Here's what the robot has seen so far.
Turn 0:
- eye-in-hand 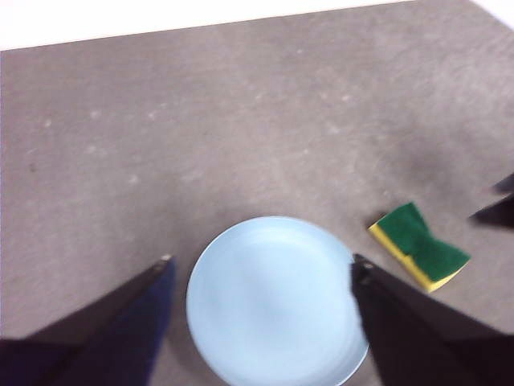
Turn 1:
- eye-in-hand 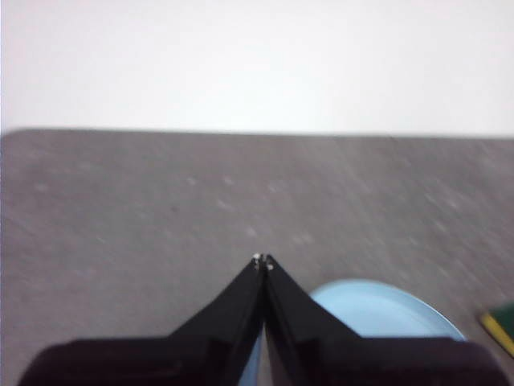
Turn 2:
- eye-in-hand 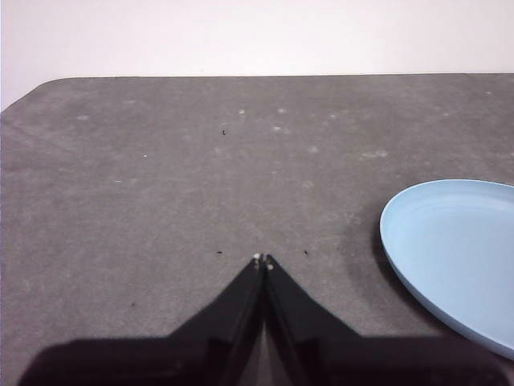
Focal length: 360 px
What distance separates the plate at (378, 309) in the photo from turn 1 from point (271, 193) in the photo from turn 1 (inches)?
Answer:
10.7 in.
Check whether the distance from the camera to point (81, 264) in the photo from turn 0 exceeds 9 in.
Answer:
Yes.
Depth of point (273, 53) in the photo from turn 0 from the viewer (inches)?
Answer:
27.9 in.
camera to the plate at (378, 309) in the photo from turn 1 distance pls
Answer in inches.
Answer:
17.5 in.
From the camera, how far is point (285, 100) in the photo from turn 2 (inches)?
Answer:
24.4 in.
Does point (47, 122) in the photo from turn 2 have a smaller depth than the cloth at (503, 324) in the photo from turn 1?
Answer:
No.
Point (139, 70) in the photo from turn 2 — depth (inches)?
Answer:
28.1 in.
